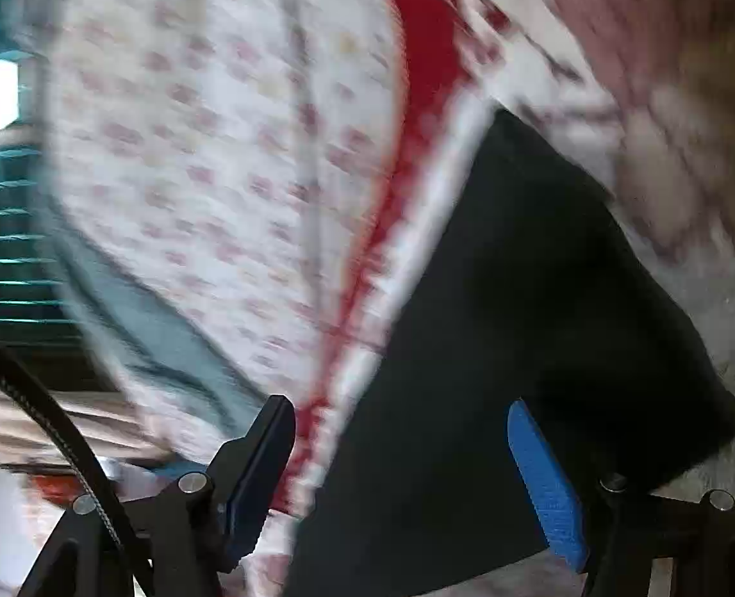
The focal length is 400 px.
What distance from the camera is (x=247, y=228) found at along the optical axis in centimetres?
49.3

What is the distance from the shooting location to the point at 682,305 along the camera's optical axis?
0.289 ft

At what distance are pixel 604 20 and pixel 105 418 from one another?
1501mm

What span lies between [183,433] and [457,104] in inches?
43.37

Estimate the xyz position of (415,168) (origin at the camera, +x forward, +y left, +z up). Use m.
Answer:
(0.310, -0.039, 0.107)

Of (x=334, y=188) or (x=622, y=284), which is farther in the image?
(x=334, y=188)

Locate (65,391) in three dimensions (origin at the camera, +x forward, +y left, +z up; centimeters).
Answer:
(118.6, 119.8, -35.9)

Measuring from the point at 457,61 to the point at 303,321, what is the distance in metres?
0.40

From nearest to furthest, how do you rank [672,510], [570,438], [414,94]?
[672,510], [570,438], [414,94]

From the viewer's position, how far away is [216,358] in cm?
66.7

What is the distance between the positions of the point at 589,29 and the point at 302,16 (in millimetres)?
294

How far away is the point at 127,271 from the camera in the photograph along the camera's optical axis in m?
0.59

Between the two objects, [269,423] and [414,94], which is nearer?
[269,423]

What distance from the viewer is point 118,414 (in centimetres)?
111.6

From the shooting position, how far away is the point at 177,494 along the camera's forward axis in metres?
0.07

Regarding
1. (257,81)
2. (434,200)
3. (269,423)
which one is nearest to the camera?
(269,423)

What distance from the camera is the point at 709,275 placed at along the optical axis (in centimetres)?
7.9

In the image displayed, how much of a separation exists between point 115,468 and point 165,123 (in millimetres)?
1233

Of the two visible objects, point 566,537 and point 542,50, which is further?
point 542,50

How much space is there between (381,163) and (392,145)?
0.077 ft

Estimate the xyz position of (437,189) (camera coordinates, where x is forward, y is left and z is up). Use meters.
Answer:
(0.252, -0.046, 0.072)

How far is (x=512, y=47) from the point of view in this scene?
0.18 meters

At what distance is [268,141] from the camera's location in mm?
407
